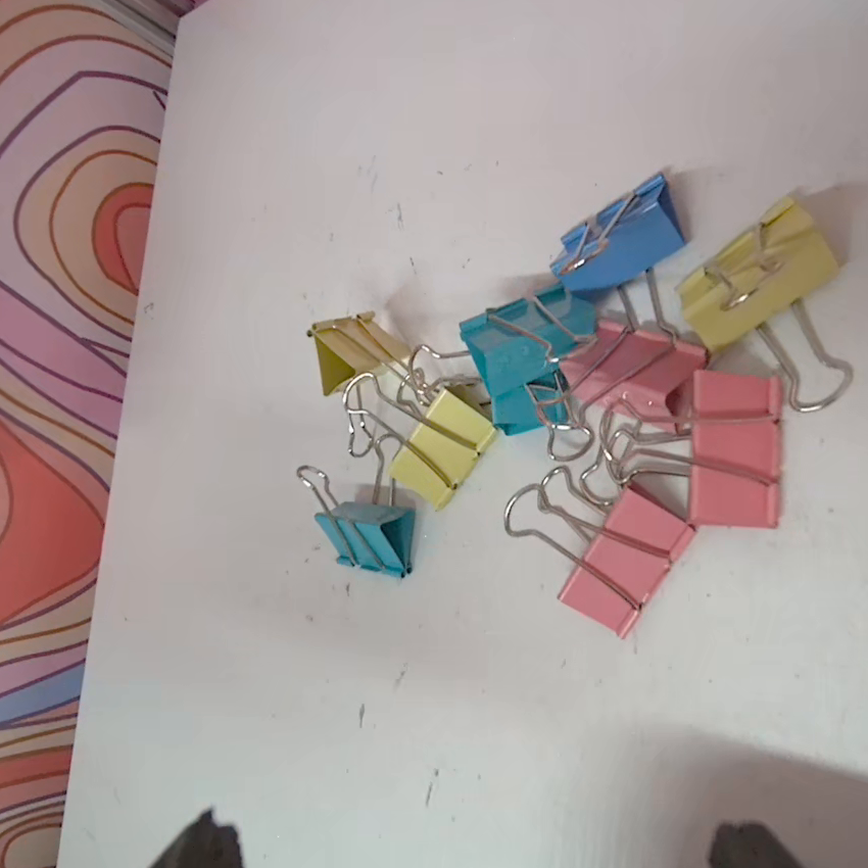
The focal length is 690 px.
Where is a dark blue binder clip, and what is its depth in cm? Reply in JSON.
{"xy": [626, 238], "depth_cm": 28.3}
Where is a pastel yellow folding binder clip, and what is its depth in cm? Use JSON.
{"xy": [353, 344], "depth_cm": 35.2}
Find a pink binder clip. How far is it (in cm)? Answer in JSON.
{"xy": [639, 540], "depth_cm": 27.2}
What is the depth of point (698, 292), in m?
0.261
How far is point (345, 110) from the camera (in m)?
0.439
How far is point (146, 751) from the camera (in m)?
0.481
